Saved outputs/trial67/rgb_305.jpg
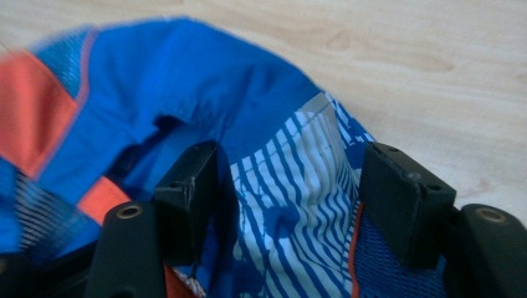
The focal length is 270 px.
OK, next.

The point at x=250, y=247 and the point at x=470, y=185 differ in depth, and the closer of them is the point at x=250, y=247.
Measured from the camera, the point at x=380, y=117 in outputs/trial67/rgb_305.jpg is 131 millimeters away.
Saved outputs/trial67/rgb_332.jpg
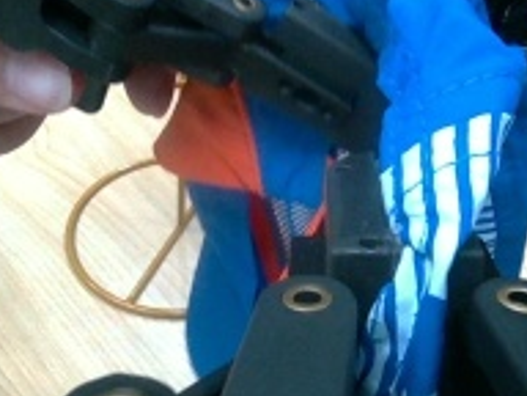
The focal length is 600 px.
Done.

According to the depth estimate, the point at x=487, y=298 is 70 millimeters from the camera.
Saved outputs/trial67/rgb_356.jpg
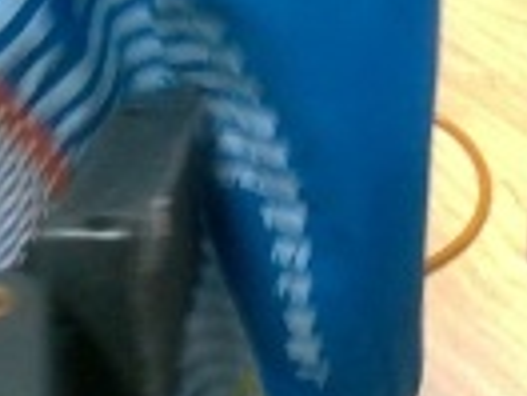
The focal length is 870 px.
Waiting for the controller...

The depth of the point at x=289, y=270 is 120 millimeters.
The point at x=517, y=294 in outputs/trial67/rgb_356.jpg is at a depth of 408 millimeters.
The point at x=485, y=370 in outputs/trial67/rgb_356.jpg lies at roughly 378 millimeters from the camera.
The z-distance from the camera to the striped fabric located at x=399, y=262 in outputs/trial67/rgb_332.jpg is 82 millimeters.
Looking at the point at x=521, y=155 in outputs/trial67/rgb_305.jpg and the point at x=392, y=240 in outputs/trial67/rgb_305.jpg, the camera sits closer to the point at x=392, y=240 in outputs/trial67/rgb_305.jpg.
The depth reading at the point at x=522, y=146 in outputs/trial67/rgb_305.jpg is 118 millimeters.
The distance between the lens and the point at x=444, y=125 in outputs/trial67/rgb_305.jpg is 126 millimeters.
